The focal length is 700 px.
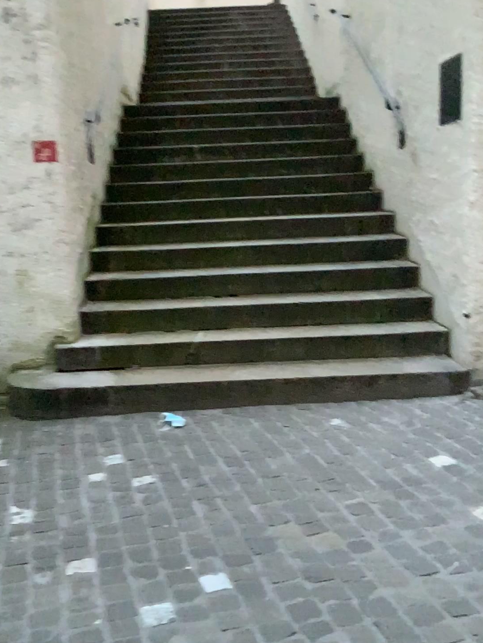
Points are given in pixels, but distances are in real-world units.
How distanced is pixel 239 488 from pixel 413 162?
293 cm

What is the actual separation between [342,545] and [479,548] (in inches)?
18.6

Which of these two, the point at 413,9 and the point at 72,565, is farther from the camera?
the point at 413,9

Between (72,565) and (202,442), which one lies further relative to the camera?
(202,442)

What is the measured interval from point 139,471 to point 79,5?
311cm

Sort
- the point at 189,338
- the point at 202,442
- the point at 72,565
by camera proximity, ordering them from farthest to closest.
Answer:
the point at 189,338, the point at 202,442, the point at 72,565

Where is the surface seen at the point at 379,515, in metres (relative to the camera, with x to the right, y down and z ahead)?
(0.54, 0.75, 2.75)

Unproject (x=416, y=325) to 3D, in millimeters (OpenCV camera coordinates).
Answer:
(1125, 27, 4577)

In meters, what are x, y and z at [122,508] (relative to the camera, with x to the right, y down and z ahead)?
(-0.49, 0.77, 2.90)

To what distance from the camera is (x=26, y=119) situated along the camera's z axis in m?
4.28

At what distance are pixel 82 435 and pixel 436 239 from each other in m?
2.63

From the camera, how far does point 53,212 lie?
437cm

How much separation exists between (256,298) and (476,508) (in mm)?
2378

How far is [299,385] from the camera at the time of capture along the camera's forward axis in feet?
13.6

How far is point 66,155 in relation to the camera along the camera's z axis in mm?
4479

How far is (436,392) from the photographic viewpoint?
4057 millimetres

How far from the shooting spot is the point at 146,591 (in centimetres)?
233

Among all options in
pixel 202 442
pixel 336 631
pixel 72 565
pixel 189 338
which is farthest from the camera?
pixel 189 338

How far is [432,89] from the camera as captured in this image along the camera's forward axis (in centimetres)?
455

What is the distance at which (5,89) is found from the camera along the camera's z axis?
4.27 metres

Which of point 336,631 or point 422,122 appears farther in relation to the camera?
point 422,122

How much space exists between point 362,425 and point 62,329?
1967 millimetres

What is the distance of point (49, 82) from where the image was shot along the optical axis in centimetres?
427
